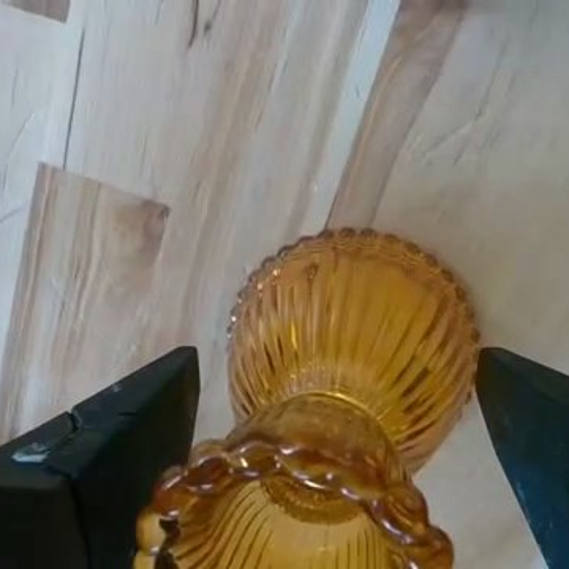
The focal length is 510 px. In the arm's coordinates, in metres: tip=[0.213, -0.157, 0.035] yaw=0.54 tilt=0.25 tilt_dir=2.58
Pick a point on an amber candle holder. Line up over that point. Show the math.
Amber candle holder: at (293, 495)
Where the gripper would land: (338, 378)
Offset right in the image ~ -0.006 m
Offset up in the image ~ -0.009 m
Image right, in the arm's axes = (cos(yaw), sin(yaw)) = (cos(0.54), sin(0.54)) = (0.858, 0.514)
Image up, in the arm's axes = (-sin(yaw), cos(yaw)) = (-0.514, 0.858)
Move = offset right * image right + offset up * image up = -0.006 * (0.858, 0.514) + (-0.009) * (-0.514, 0.858) = (-0.001, -0.011) m
Goal = tip + move = (0.213, -0.157) + (-0.001, -0.011) = (0.212, -0.168) m
Distance to move = sqrt((-0.001)**2 + (-0.011)**2) = 0.011 m
Already lined up (within 0.02 m)? 0.011 < 0.02, so yes
